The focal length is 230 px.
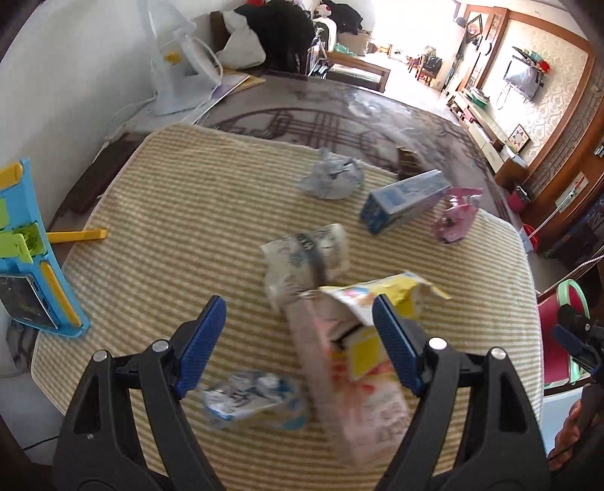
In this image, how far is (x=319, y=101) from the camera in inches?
18.44

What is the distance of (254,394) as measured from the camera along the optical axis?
0.493ft

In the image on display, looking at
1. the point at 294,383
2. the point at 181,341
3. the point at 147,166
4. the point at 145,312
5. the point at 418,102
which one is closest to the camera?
the point at 181,341

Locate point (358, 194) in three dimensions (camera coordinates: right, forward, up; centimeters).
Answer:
(8.1, 31.1, 5.9)

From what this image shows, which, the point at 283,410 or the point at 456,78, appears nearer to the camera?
the point at 283,410

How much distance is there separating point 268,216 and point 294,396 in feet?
0.639

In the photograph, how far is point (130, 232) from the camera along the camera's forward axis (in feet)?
0.769

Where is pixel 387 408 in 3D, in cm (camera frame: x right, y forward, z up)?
(6.6, 13.1, -13.0)

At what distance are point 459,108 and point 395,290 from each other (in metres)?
3.907

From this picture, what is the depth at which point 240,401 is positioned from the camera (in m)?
0.142

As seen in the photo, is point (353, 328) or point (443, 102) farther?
point (443, 102)

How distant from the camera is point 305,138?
1.222 ft

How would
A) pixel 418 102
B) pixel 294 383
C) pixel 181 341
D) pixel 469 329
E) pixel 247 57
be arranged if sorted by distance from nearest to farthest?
pixel 181 341 < pixel 294 383 < pixel 469 329 < pixel 247 57 < pixel 418 102

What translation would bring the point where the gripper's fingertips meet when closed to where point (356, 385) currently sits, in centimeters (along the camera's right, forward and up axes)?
(4.2, 1.4, -7.5)

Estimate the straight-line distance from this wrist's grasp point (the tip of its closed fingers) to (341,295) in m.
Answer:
0.033

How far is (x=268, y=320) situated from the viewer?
0.209m

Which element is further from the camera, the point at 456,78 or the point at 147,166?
the point at 456,78

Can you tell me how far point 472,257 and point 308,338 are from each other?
0.935ft

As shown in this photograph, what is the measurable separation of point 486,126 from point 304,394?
329.9cm

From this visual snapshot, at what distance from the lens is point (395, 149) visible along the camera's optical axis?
0.396 meters

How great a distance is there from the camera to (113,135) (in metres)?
0.321

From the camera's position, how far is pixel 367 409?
0.131 m

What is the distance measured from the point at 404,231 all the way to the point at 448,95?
426.5 centimetres

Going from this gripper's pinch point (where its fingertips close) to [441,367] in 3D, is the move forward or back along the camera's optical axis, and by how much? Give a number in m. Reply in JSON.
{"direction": "back", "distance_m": 0.074}

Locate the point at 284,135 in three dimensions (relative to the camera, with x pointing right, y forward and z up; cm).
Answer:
(-2.8, 37.1, 17.4)

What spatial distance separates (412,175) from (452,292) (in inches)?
7.39

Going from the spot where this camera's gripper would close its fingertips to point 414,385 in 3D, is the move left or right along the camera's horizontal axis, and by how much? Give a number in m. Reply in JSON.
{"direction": "right", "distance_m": 0.039}
